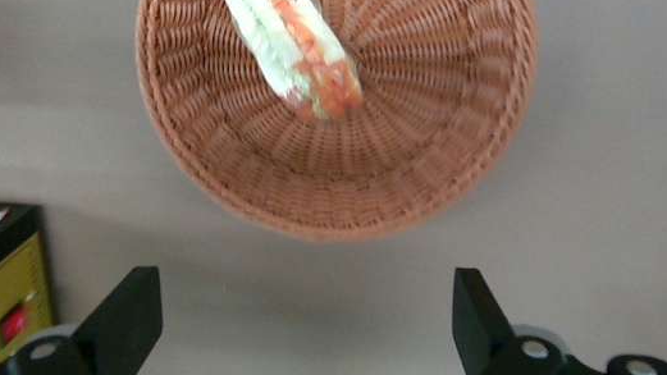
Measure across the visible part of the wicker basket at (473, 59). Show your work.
True size ≈ 28.8 cm
Opposite edges: (136, 41), (534, 41)
Size in the image = 534 − 136 = 398 px
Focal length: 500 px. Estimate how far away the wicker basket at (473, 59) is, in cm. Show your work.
Distance from the camera = focal length × true size ÷ size in the image = 500 × 28.8 ÷ 398 = 36.2 cm
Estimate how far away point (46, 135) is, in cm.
44.8
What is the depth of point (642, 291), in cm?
47.6
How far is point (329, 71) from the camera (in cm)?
29.9
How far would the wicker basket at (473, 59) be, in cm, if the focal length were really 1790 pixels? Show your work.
Distance from the camera = focal length × true size ÷ size in the image = 1790 × 28.8 ÷ 398 = 129.5 cm
